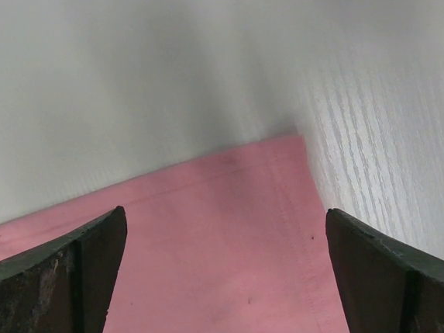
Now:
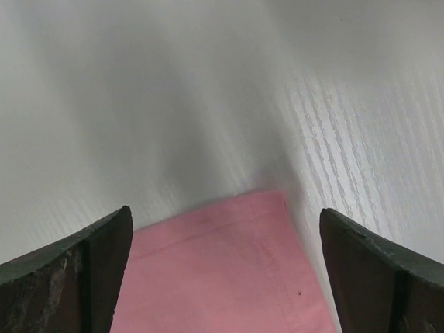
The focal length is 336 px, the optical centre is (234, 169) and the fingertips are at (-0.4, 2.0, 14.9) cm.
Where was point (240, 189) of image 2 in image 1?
[262, 133]
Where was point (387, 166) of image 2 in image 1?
[405, 121]
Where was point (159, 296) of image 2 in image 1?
[179, 231]
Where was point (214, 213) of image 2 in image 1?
[236, 155]
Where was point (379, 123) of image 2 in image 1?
[400, 79]
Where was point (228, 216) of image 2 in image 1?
[250, 158]
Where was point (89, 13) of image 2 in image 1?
out of view
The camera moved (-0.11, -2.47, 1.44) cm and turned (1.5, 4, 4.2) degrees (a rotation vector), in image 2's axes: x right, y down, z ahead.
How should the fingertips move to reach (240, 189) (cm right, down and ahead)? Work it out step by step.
Match in image 1: (262, 133)
Lens distortion: small
Corrected for the turn = (262, 133) rotated by (-1.5, -4, -4.2) degrees = (236, 141)
Shift in y = 141 - 189 = -48 px
Pixels from centre = 141 - 169 = -28 px
Depth = (focal length * move down - pixels from centre * move ahead) / shift = (336 * (-2.47) - (-28) * 1.44) / (-48) = (-829.92 - (-40.32)) / (-48) = -789.6 / (-48) = 16.4 cm
Right of the camera = (x - centre x) * depth / focal length = (240 - 234) * 16.4 / 336 = 0.3 cm
Down from the camera = (y - centre y) * depth / focal length = (189 - 169) * 16.4 / 336 = 1.0 cm
From the fingertips = (right, down, depth) - fingertips = (0.3, 1.0, 16.4) - (-0.4, 2.0, 14.9) = (0.7, -1.0, 1.5) cm
Between the fingers? no
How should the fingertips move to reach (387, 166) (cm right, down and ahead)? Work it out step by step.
Match in image 1: (405, 121)
Lens distortion: small
Corrected for the turn = (405, 121) rotated by (-1.5, -4, -4.2) degrees = (372, 120)
Shift in y = 120 - 166 = -46 px
Pixels from centre = 120 - 169 = -49 px
Depth = (focal length * move down - pixels from centre * move ahead) / shift = (336 * (-2.47) - (-49) * 1.44) / (-46) = (-829.92 - (-70.56)) / (-46) = -759.36 / (-46) = 16.5 cm
Right of the camera = (x - centre x) * depth / focal length = (387 - 234) * 16.5 / 336 = 7.5 cm
Down from the camera = (y - centre y) * depth / focal length = (166 - 169) * 16.5 / 336 = -0.1 cm
From the fingertips = (right, down, depth) - fingertips = (7.5, -0.1, 16.5) - (-0.4, 2.0, 14.9) = (7.9, -2.1, 1.6) cm
Between the fingers? no
